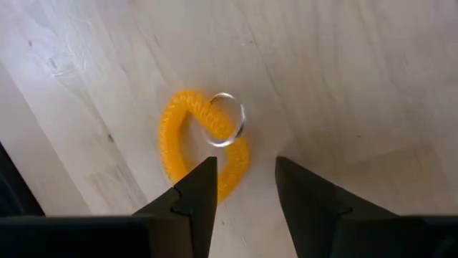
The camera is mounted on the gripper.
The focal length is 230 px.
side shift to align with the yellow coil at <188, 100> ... left 1.1 inches
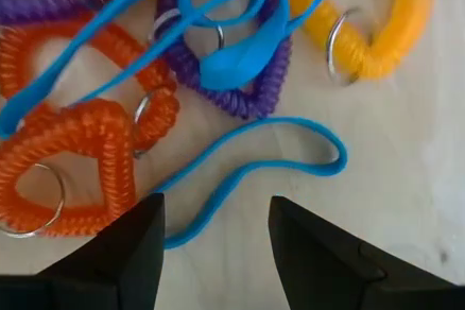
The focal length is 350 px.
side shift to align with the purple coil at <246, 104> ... right 0.5 inches
